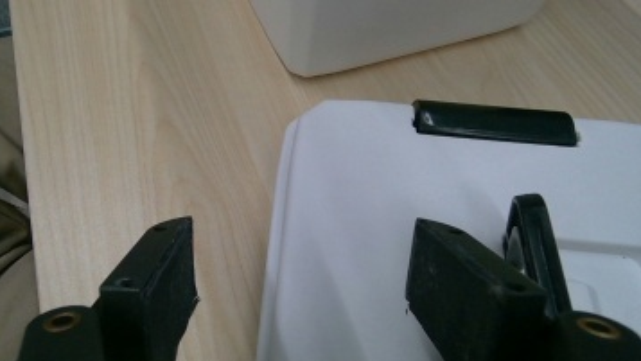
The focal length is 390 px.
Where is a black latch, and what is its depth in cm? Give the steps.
Pixel: (492, 124)
Edges: (416, 116), (575, 129)
Size in the image = sqrt((575 - 416)**2 + (129 - 116)**2) = 160 px
Actual size ~ 6.7 cm
Depth = focal length * actual size / size in the image = 390 * 6.7 / 160 = 16.3 cm
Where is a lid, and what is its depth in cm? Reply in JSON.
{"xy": [351, 270], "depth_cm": 14.1}
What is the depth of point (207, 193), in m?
0.186
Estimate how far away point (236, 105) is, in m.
0.208
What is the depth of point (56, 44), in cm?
22.7
